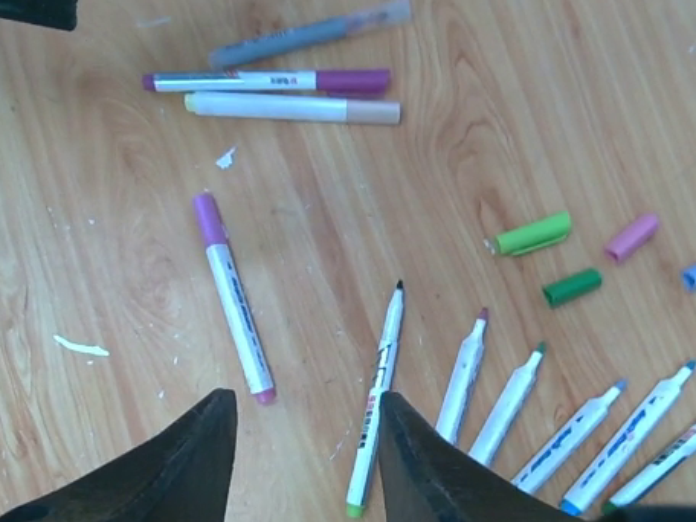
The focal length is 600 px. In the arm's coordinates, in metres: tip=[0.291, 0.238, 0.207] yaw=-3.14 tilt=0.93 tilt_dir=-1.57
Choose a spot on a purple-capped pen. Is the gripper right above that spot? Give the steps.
Purple-capped pen: at (368, 81)
Going straight down, the gripper lands at: (320, 383)
Error right in the image ≈ 0.026 m
Error up in the image ≈ 0.170 m
Image right, in the arm's axes = (cos(yaw), sin(yaw)) = (cos(-3.14), sin(-3.14)) = (-1.000, -0.002)
Image up, in the arm's axes = (-sin(yaw), cos(yaw)) = (0.002, -1.000)
Move = error right · image right + error up · image up = 0.026 · (-1.000, -0.002) + 0.170 · (0.002, -1.000) = (-0.026, -0.170) m
New position = tip + move = (0.291, 0.238) + (-0.026, -0.170) = (0.265, 0.068) m
Distance to move = √((-0.026)² + (-0.170)²) = 0.172 m
Lined up (within 0.02 m)? 0.172 ≥ 0.02, so no
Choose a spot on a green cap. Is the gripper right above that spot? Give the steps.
Green cap: at (547, 232)
Going straight down, the gripper lands at: (320, 383)
Error right in the image ≈ 0.126 m
Error up in the image ≈ 0.084 m
Image right, in the arm's axes = (cos(yaw), sin(yaw)) = (cos(-3.14), sin(-3.14)) = (-1.000, -0.002)
Image up, in the arm's axes = (-sin(yaw), cos(yaw)) = (0.002, -1.000)
Move = error right · image right + error up · image up = 0.126 · (-1.000, -0.002) + 0.084 · (0.002, -1.000) = (-0.126, -0.084) m
New position = tip + move = (0.291, 0.238) + (-0.126, -0.084) = (0.165, 0.154) m
Distance to move = √((-0.126)² + (-0.084)²) = 0.151 m
Lined up (within 0.02 m)? 0.151 ≥ 0.02, so no
